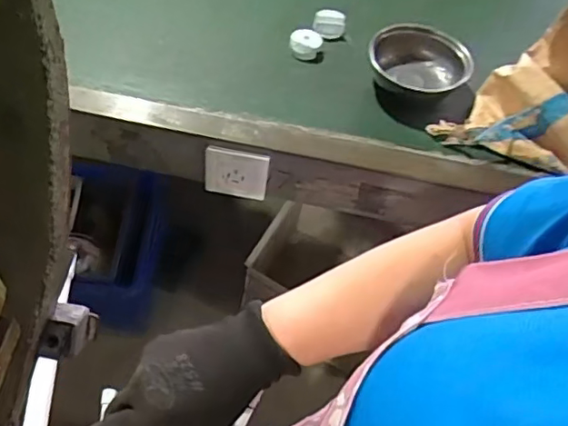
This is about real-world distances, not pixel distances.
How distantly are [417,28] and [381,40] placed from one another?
59 millimetres

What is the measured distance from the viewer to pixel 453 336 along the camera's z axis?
0.841 feet

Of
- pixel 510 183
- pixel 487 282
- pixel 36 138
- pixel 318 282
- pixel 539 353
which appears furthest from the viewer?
pixel 510 183

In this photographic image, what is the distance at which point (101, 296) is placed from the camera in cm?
132.4

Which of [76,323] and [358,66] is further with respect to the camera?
[358,66]

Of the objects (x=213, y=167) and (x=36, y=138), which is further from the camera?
(x=213, y=167)

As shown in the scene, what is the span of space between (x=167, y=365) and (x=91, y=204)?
126.4 centimetres

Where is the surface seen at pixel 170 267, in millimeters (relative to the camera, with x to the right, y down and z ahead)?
(-394, 188, 1920)

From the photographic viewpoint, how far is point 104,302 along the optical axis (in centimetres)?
133.9

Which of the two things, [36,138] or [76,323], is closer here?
[36,138]

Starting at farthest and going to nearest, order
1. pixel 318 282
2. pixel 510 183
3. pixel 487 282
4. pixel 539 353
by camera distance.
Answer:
pixel 510 183, pixel 318 282, pixel 487 282, pixel 539 353

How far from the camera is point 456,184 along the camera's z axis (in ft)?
2.541

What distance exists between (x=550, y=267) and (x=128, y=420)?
0.260 metres

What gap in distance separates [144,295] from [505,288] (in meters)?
1.219

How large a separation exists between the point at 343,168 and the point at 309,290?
0.375 meters

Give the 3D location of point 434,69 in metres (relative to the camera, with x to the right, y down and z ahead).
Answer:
(0.222, -0.216, 0.905)

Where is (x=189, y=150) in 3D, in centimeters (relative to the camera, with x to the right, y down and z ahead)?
(-13.7, -8.9, 80.5)

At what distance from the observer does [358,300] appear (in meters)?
0.413

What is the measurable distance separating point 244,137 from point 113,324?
0.837 meters

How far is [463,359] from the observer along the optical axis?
245 millimetres

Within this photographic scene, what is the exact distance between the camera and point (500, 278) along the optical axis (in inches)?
10.57

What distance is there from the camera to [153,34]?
1.006m

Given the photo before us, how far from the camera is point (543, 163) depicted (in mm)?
792
